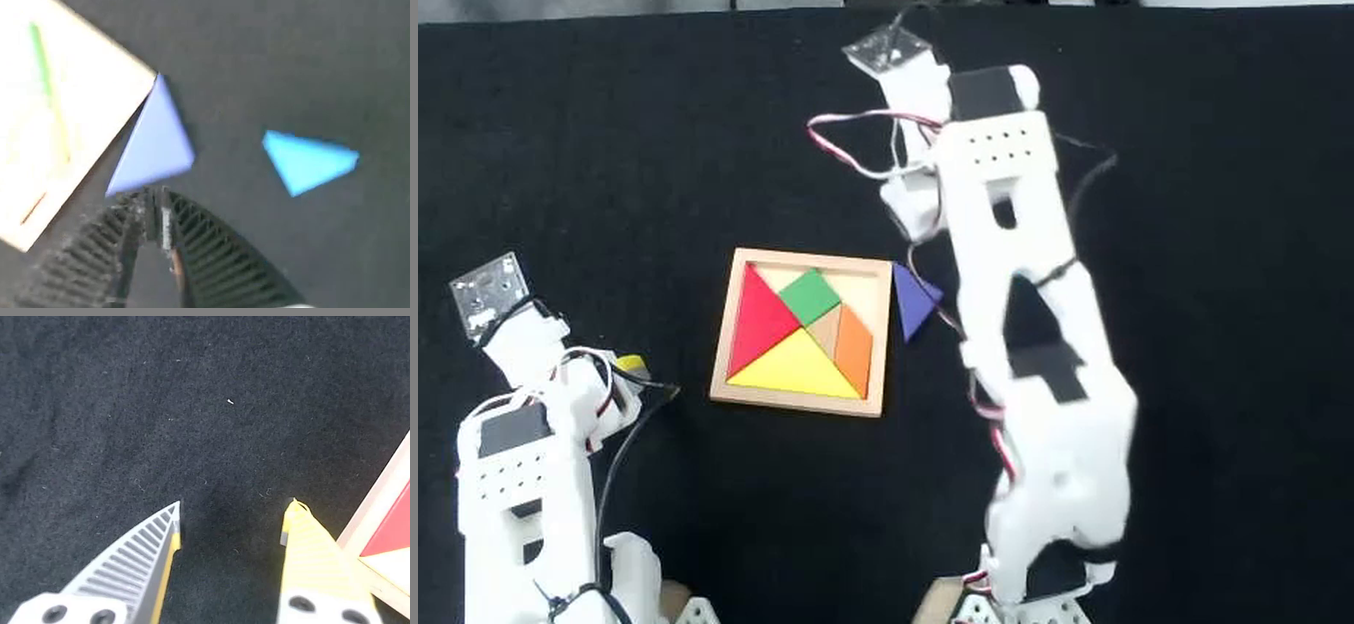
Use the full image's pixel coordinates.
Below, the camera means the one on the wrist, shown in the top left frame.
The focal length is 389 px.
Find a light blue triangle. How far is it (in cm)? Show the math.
Position in the image: (307, 161)
Edges: (301, 194), (312, 139)
Size in pixels = √((312 − 301)² + (194 − 139)²) = 56 px
Actual size ≈ 3.1 cm
Distance = focal length × actual size ÷ size in pixels = 389 × 3.1 ÷ 56 = 21.5 cm
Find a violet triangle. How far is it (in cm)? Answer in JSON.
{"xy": [156, 145], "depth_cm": 20.2}
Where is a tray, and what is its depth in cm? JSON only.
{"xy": [72, 170], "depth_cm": 20.6}
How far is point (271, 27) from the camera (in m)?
0.184
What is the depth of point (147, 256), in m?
0.227
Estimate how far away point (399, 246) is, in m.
0.228
